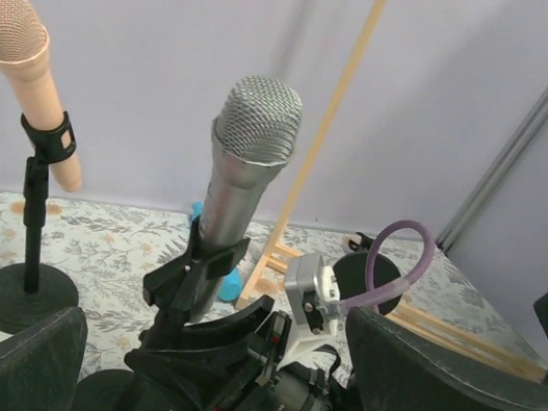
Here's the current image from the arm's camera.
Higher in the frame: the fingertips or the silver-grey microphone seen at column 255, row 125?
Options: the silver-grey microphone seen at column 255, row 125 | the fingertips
the silver-grey microphone seen at column 255, row 125

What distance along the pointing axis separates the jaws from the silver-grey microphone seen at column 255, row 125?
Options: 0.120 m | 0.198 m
0.120 m

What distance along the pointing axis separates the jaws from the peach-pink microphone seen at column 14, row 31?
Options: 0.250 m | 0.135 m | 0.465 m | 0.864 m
0.250 m

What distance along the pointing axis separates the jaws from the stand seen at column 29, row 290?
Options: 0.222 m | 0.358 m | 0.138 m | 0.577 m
0.222 m

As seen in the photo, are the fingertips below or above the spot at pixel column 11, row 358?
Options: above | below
above

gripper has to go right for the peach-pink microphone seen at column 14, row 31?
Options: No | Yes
No

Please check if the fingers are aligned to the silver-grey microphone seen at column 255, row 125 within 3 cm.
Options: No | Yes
Yes

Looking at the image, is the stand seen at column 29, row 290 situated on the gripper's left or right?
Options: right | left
left

